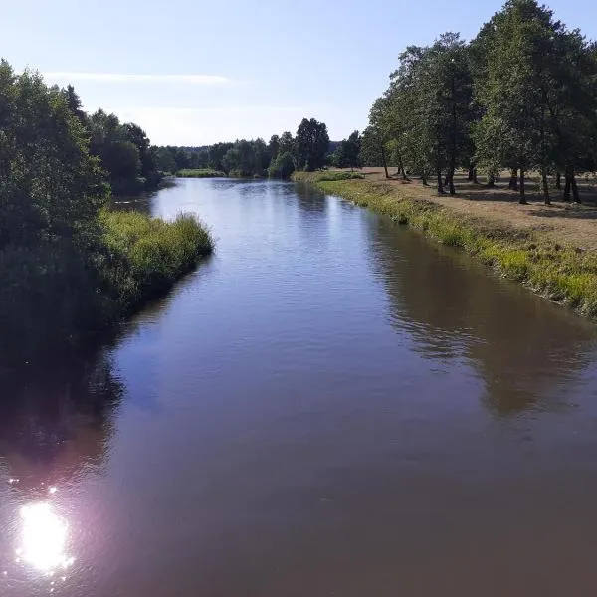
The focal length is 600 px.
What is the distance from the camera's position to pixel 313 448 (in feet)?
40.3

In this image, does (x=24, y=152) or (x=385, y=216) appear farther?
(x=385, y=216)

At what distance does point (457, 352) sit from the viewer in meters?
17.8

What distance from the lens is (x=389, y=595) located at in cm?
836

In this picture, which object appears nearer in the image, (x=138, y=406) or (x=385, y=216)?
(x=138, y=406)

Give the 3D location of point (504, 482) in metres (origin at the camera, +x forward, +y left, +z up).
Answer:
(10.95, -3.74, -3.33)

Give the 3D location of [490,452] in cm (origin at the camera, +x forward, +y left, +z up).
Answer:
(1202, -381, -306)

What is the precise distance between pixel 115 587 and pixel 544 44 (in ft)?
124

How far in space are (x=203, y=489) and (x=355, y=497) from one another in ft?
9.01

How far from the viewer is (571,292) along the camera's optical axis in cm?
2161

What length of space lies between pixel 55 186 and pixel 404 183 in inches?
1994

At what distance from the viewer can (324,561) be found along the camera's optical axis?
8.98m

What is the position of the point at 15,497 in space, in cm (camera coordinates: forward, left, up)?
(1095, 513, -360)

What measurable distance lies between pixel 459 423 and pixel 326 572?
5574 millimetres

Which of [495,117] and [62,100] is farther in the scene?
[495,117]

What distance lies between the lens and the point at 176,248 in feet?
98.6

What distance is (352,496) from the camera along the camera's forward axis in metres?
10.6

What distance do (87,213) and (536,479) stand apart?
20.0 metres

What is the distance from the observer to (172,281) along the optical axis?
89.2 feet

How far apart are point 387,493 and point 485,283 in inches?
676

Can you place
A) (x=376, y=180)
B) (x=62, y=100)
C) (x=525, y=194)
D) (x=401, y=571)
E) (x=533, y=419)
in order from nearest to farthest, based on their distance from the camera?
(x=401, y=571) < (x=533, y=419) < (x=62, y=100) < (x=525, y=194) < (x=376, y=180)

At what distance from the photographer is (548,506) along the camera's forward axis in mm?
10227

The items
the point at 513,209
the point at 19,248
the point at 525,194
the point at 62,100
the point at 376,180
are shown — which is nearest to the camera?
the point at 19,248
